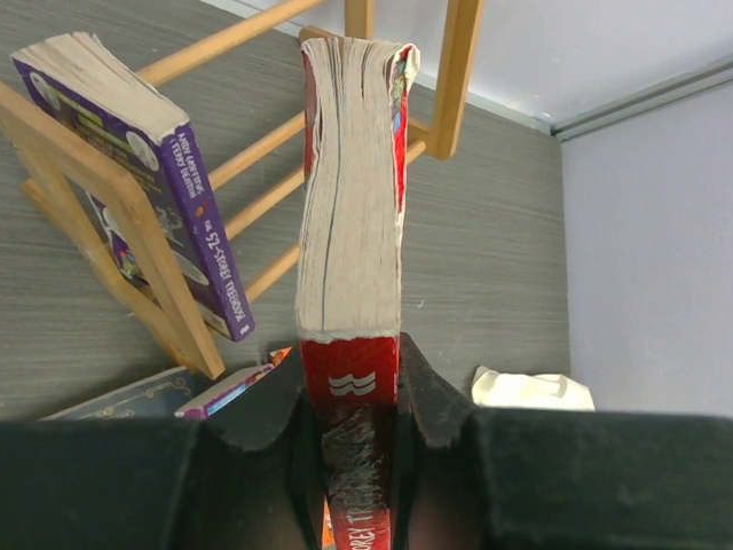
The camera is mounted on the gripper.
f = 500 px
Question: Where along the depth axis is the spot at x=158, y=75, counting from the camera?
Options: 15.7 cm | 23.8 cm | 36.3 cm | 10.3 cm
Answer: 36.3 cm

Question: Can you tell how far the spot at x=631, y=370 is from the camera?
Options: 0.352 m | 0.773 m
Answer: 0.773 m

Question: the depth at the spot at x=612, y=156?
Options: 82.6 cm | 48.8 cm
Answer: 82.6 cm

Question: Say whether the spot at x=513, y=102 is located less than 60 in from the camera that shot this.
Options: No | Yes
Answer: Yes

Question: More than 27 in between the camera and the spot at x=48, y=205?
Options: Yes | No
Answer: No

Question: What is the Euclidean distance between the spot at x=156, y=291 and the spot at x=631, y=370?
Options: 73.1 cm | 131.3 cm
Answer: 73.1 cm

